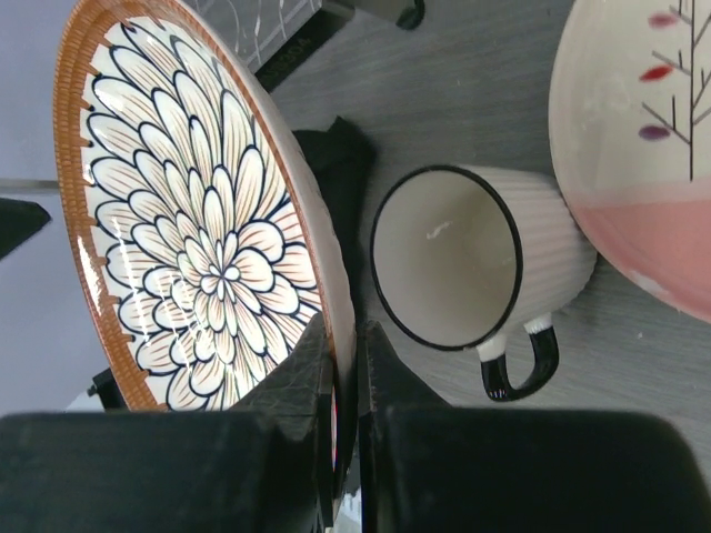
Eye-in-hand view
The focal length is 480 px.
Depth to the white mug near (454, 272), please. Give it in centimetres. Somewhere near 27.3 cm.
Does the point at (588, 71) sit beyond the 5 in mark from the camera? yes
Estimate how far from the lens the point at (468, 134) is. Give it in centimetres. Looks like 31.6 cm.
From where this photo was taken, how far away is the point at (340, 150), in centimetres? 35.7 cm from the camera.
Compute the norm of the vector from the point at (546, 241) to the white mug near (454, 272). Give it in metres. roughly 0.068 m
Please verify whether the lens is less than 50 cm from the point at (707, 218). yes
